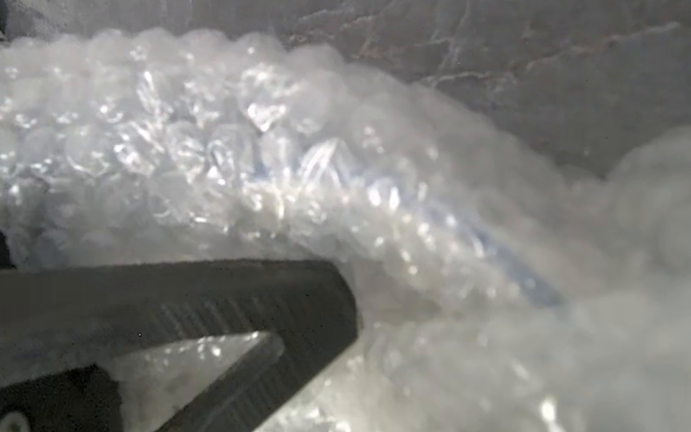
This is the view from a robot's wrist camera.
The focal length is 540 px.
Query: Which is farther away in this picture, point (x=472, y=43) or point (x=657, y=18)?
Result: point (x=472, y=43)
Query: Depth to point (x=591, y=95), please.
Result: about 4.3 in
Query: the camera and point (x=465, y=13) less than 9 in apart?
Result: yes
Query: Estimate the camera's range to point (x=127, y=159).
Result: about 3.8 in
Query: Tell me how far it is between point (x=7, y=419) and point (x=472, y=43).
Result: about 4.6 in
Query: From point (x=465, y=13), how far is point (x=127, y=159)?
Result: about 3.2 in
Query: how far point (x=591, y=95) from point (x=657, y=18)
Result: about 0.6 in
